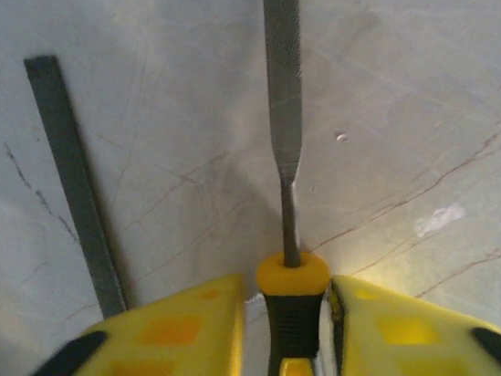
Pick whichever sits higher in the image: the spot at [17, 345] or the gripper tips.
In the image, the gripper tips appear higher than the spot at [17, 345].
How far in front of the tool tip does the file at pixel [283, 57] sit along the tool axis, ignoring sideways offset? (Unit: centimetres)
Measured along the approach axis, the fingertips are short of the file at pixel [283, 57] by 1.1 centimetres.
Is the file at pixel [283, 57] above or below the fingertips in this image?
In the image, the file at pixel [283, 57] is above the fingertips.
